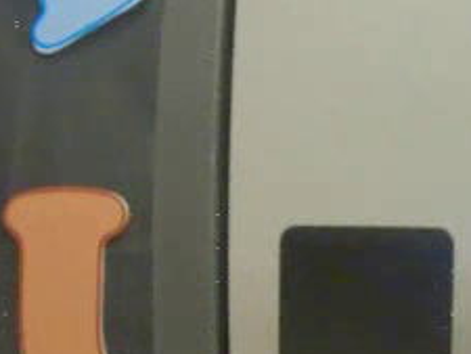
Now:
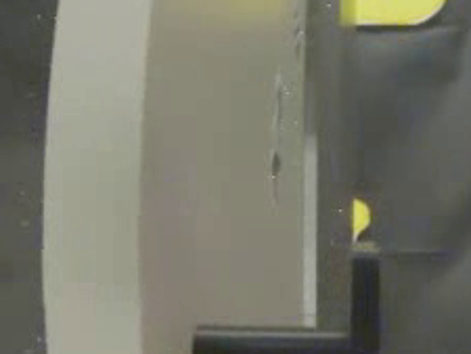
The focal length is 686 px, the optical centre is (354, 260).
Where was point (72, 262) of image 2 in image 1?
moved
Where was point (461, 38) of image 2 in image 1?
out of view
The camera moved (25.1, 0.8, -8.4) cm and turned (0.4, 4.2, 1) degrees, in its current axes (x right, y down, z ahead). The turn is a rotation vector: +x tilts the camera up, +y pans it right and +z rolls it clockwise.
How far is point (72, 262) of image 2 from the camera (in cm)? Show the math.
Match in image 1: it moved, so can't triangulate
Depth ≈ 10.8 cm
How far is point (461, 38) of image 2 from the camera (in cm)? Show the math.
Match in image 1: out of view, so can't triangulate
Depth ≈ 99.2 cm
